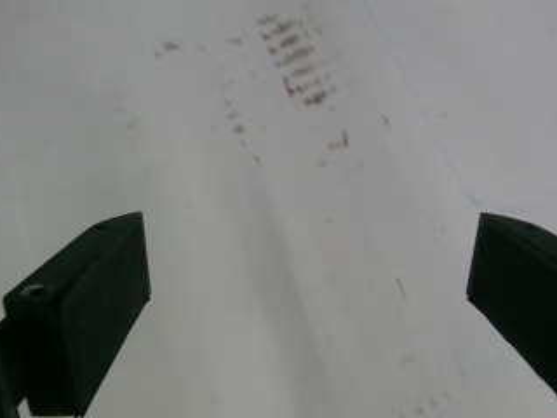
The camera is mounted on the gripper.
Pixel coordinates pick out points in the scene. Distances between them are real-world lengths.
- distance pixel (451, 274) to pixel (465, 384): 6.2 centimeters.
- distance from camera to pixel (218, 345): 21.5 centimeters.
- depth reading for pixel (444, 68): 25.6 centimeters.
- 3D distance between pixel (538, 352) and pixel (218, 345): 17.0 centimeters.
- camera-nearest of pixel (32, 166) and pixel (538, 352): Pixel (538, 352).
- pixel (451, 274) observed depth: 22.9 centimeters.
